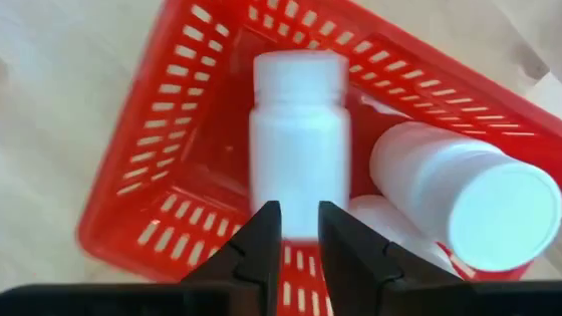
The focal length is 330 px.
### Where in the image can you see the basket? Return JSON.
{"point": [219, 134]}

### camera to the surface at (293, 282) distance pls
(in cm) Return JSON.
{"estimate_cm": 13.7}

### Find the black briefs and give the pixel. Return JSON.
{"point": null}

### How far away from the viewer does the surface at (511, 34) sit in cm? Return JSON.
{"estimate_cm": 15.9}

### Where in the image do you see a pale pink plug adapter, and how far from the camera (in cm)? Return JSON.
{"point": null, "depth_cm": null}

